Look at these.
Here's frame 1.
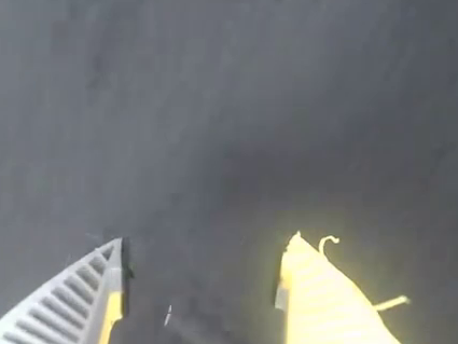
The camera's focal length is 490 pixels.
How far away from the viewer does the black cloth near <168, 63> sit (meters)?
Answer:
0.140 metres
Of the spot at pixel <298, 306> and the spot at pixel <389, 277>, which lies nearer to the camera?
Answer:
the spot at pixel <298, 306>
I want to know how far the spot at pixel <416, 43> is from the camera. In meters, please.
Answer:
0.148 metres
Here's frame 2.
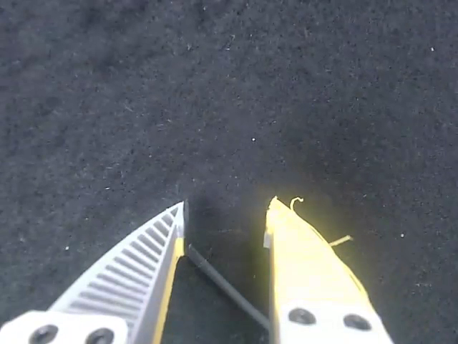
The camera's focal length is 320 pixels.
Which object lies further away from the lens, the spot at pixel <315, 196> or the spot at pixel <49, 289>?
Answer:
the spot at pixel <315, 196>
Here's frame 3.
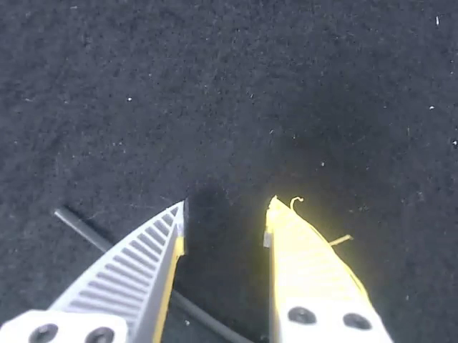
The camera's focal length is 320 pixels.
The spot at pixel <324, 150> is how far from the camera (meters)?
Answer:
0.154 metres
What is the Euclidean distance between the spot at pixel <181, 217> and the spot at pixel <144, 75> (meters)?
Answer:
0.063 metres
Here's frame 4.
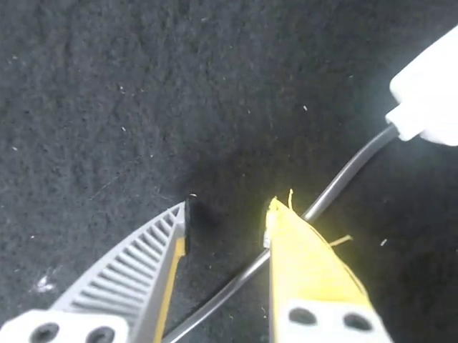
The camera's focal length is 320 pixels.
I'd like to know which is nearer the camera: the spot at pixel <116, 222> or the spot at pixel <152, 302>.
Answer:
the spot at pixel <152, 302>
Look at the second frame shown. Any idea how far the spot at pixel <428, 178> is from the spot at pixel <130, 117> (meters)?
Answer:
0.145 metres
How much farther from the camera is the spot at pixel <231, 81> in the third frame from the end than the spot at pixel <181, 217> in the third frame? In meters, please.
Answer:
0.030 metres
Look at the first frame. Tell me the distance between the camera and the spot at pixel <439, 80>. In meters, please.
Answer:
0.154 metres
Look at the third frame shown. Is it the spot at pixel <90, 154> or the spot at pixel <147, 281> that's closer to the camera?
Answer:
the spot at pixel <147, 281>
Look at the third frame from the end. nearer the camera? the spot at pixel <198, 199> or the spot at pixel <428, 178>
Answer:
the spot at pixel <198, 199>
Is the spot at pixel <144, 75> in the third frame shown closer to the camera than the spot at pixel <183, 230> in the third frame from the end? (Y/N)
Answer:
N
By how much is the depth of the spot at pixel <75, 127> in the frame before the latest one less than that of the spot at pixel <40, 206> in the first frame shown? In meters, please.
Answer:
0.023 metres
